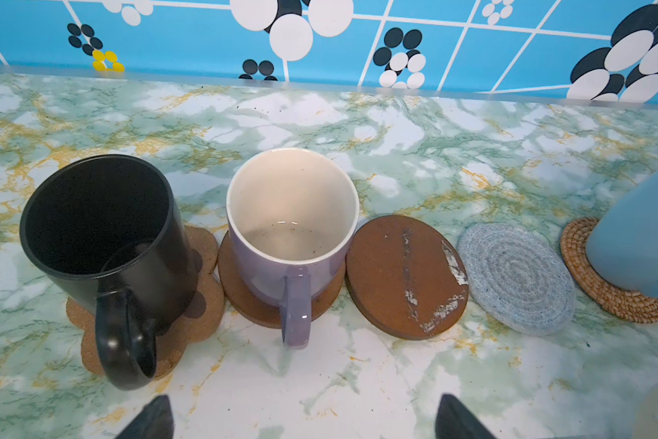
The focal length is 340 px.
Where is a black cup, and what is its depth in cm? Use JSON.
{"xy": [102, 233], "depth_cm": 24.7}
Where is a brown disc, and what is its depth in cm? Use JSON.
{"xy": [403, 264], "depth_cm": 30.1}
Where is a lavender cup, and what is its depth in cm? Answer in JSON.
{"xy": [293, 197], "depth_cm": 27.3}
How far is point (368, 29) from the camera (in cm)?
43.0
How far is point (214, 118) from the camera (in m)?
0.392
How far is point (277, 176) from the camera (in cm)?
25.5
